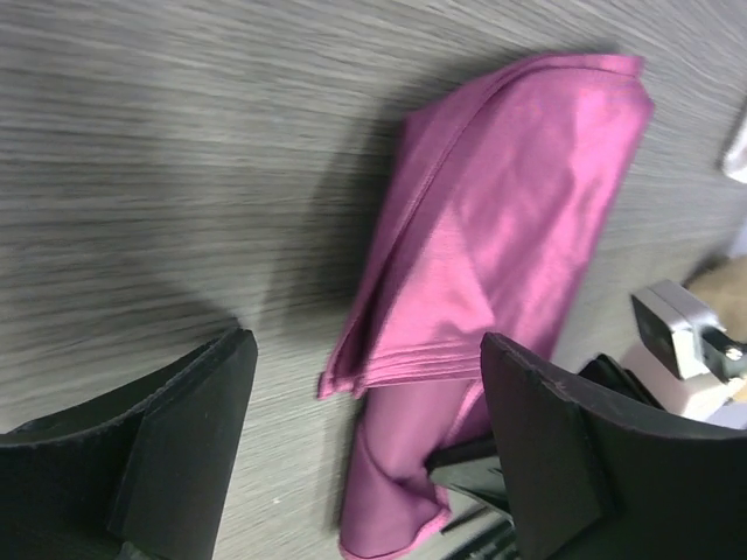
The left/right gap between the gripper fingers and the cloth at 509,169 measures sixty-one millimetres to the right.
Counting only the direction the gripper points, the cloth at 509,169 is ahead of the jaw tips by seventy-eight millimetres.
